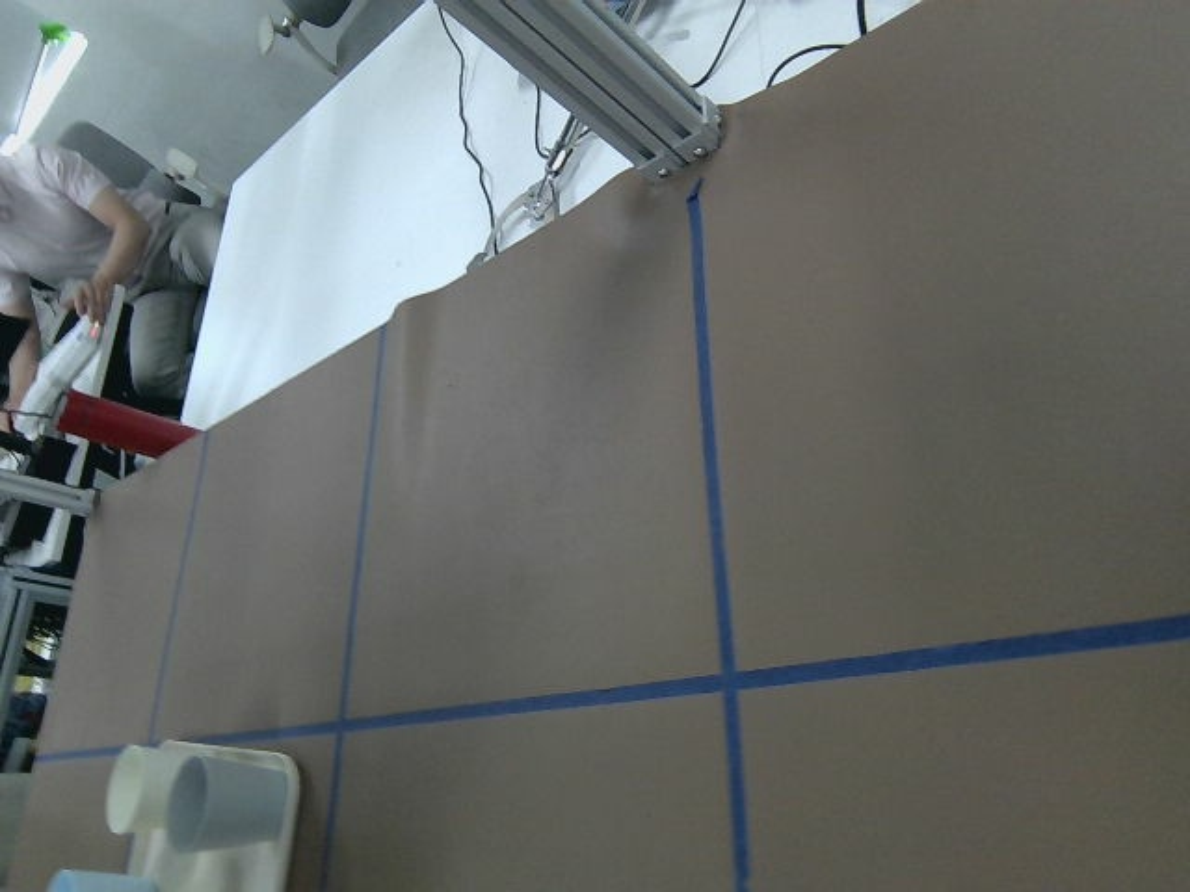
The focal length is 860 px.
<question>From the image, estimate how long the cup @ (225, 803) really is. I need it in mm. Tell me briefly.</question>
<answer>The estimated length of the cup @ (225, 803) is 97 mm.</answer>
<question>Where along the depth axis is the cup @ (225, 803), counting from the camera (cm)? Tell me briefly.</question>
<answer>The camera is separated from the cup @ (225, 803) by 69.1 cm.</answer>
